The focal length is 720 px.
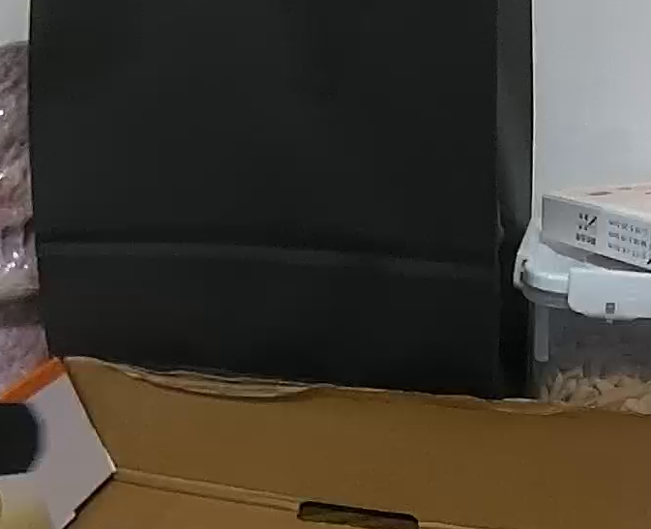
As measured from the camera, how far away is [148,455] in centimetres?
36.2

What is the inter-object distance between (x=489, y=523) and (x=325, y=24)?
0.229 meters

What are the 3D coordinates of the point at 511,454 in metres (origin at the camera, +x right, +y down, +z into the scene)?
(0.078, 0.080, 0.289)

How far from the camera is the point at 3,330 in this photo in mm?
417

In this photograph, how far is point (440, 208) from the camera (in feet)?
0.938

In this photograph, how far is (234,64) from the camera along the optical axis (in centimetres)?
31.2

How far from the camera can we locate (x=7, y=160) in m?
0.384

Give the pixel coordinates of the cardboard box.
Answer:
[394, 465]

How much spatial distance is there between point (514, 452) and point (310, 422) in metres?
0.092

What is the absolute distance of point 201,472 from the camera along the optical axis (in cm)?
35.3

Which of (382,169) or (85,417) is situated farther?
(85,417)

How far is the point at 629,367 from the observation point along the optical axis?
285 millimetres

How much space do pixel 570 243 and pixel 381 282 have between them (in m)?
0.083

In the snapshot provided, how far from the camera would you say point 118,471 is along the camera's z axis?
0.372m

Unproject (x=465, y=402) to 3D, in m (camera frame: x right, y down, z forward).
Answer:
(0.058, 0.057, 0.291)

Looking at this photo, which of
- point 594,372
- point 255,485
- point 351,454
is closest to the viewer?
point 594,372

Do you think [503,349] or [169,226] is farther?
[169,226]

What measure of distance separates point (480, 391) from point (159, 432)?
16.5 cm
